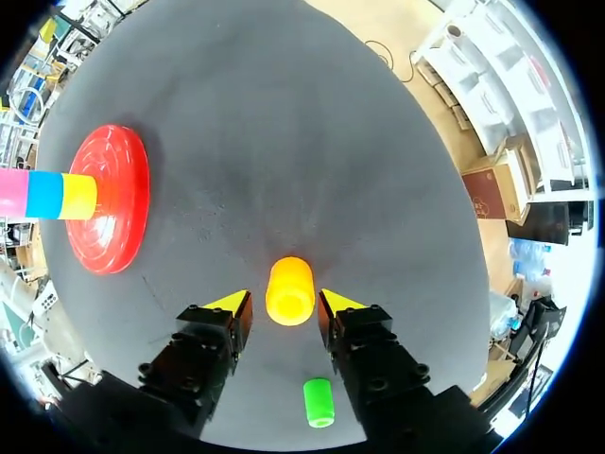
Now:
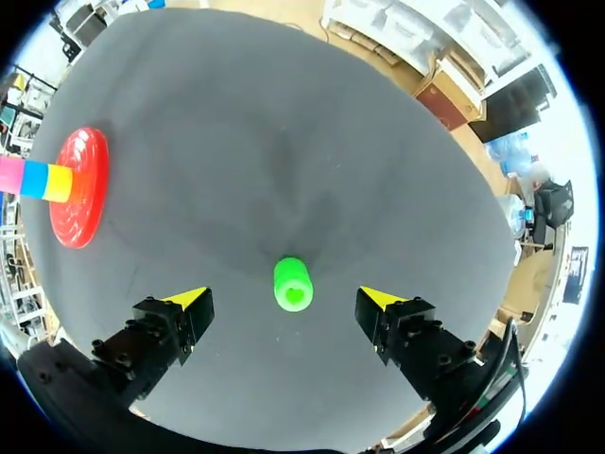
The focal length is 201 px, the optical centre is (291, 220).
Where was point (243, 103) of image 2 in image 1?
[350, 238]
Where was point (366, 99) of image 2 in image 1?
[453, 271]
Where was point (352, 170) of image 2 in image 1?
[402, 336]
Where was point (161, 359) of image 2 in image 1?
on the gripper
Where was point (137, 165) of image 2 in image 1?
[190, 240]
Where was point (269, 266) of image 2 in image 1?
[304, 379]
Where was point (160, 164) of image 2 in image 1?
[224, 261]
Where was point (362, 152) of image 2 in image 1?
[419, 323]
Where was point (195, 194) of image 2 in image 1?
[261, 315]
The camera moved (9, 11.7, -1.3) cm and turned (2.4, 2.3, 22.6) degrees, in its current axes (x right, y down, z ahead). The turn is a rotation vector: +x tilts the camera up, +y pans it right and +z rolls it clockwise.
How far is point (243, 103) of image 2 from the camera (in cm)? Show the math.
Same point in image 1: (350, 238)
Lens distortion: too large to triangulate
Depth ≈ 16.7 cm
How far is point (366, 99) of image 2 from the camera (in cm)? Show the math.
Same point in image 1: (453, 271)
Lens distortion: too large to triangulate
Depth ≈ 16.8 cm
